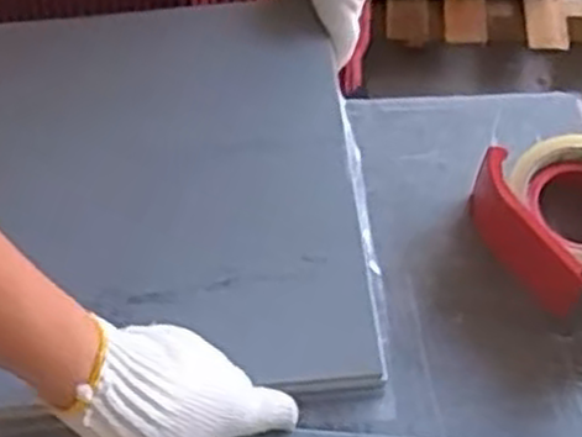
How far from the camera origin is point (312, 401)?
0.597 m

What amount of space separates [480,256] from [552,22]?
94.5 cm

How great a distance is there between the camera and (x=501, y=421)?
0.600 meters

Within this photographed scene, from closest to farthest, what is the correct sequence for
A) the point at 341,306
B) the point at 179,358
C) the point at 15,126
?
1. the point at 179,358
2. the point at 341,306
3. the point at 15,126

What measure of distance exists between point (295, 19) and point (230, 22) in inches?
1.95

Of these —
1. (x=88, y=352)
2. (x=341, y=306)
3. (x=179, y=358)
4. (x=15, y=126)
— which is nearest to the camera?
(x=88, y=352)

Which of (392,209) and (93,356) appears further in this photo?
(392,209)

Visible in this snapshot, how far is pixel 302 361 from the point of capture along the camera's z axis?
589mm

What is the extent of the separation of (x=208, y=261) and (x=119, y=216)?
0.232 feet

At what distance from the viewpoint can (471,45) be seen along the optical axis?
4.781 ft

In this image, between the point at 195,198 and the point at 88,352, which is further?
the point at 195,198

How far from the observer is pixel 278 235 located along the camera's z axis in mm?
635

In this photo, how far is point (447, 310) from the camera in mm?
644

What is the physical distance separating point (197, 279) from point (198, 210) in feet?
0.175

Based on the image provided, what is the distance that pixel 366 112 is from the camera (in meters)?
0.714

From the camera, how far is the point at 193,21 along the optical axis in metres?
0.728

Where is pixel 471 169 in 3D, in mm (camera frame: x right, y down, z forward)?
(129, -35, 692)

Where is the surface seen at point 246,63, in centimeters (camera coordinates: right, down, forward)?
(-3.3, -11.3, 69.9)

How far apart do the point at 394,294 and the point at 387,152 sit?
11.4 cm

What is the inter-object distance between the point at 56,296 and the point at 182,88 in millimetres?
288

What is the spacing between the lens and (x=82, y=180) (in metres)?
0.655

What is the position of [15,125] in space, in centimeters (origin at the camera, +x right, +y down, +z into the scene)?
(-19.6, -6.7, 67.0)

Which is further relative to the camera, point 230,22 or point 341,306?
point 230,22
